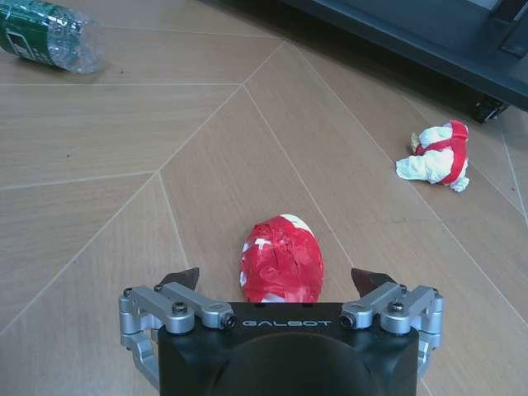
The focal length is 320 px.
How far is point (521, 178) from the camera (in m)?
0.467
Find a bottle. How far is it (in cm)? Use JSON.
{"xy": [40, 33], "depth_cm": 32.5}
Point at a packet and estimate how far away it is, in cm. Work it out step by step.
Location: (436, 155)
Edges: (407, 157), (467, 156)
Size in the image = sqrt((467 - 407)^2 + (157 - 156)^2) = 60 px
True size ≈ 6.8 cm
Depth = focal length * true size / size in the image = 320 * 6.8 / 60 = 36.3 cm
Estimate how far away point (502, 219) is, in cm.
39.2
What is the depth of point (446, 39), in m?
0.533
